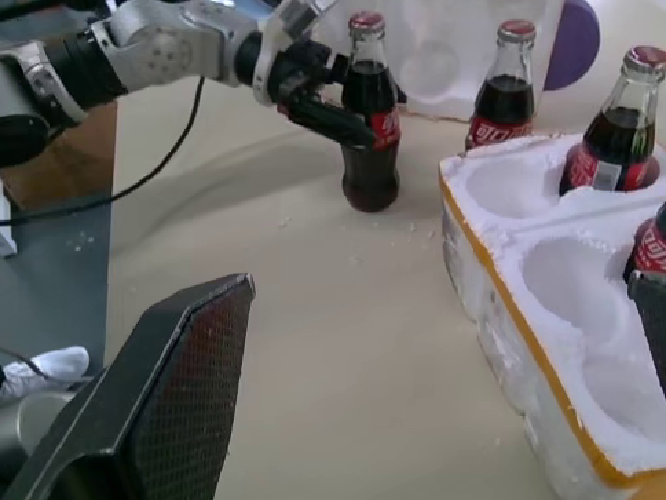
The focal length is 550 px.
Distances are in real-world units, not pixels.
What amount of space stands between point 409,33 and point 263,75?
19.2 cm

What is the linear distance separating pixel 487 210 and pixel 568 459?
0.178 metres

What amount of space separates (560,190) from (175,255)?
0.328 meters

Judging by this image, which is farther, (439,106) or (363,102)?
(439,106)

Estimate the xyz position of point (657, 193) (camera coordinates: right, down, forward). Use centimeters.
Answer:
(22.8, -4.0, 37.0)

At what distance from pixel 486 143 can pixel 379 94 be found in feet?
0.316

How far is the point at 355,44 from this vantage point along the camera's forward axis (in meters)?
0.427

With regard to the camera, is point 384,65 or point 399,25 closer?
point 384,65

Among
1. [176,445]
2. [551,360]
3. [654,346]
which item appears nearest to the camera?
[176,445]

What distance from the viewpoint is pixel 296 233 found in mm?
499

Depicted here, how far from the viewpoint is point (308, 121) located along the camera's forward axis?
445 mm

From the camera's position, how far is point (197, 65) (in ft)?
1.497

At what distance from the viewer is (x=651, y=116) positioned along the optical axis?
14.05 inches

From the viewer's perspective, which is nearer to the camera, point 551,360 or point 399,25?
point 551,360

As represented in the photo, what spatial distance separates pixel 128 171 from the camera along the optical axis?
1.895 feet

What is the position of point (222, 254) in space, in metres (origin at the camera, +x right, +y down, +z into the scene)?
(-0.097, 0.004, 0.488)

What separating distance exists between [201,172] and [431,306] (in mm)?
282

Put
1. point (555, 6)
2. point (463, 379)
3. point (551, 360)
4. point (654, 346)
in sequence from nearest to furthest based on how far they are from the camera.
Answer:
point (654, 346)
point (551, 360)
point (463, 379)
point (555, 6)

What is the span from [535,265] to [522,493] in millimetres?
142

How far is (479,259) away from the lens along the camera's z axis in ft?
1.186

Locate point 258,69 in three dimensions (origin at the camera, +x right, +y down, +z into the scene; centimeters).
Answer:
(-5.9, -14.2, 43.6)

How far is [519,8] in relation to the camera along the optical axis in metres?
0.508

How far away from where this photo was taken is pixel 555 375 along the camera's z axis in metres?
0.276
